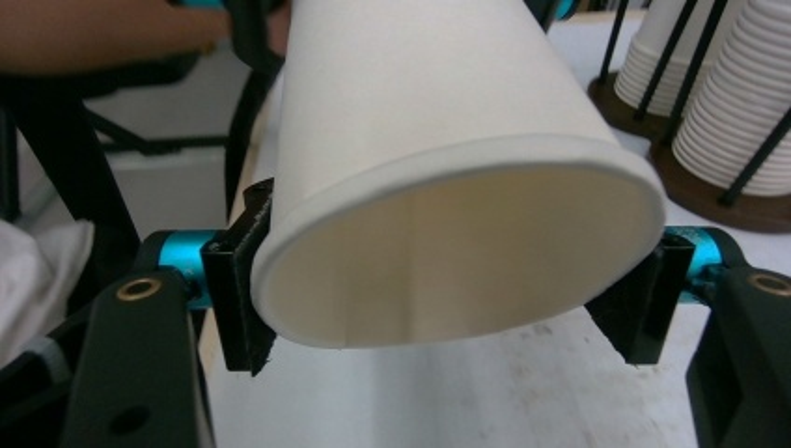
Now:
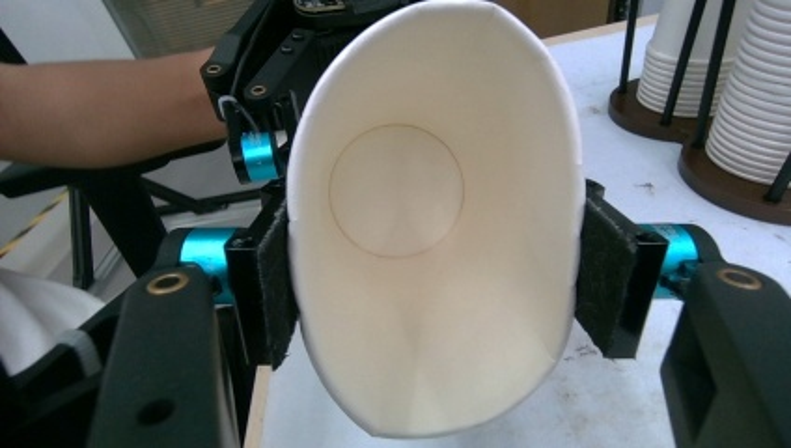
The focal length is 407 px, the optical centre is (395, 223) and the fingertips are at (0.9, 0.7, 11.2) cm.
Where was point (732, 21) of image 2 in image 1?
[718, 24]
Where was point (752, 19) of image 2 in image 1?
[739, 24]
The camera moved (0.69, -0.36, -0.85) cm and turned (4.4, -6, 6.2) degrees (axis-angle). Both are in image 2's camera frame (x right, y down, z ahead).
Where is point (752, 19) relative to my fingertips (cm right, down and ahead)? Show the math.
In image 1: (739, 24)
Lens distortion: small
Without the rotation = (739, 24) rotated by (-4.4, 6, -6.2) degrees = (779, 5)
Shift in x = 779 − 752 = 27 px
Pixels from centre = 779 − 395 = 384 px
Depth = (focal length × move right − pixels from centre × move ahead) ÷ shift = (407 × 0.69 − 384 × (-0.85)) ÷ 27 = (280.83 − (-326.4)) ÷ 27 = 607.23 ÷ 27 = 22.5 cm
Right of the camera ≈ 19.9 cm
Down from the camera ≈ -11.3 cm
From the fingertips = (right, down, depth) − fingertips = (19.9, -11.3, 22.5) − (0.9, 0.7, 11.2) = (19.0, -12.0, 11.3) cm
Between the fingers? no
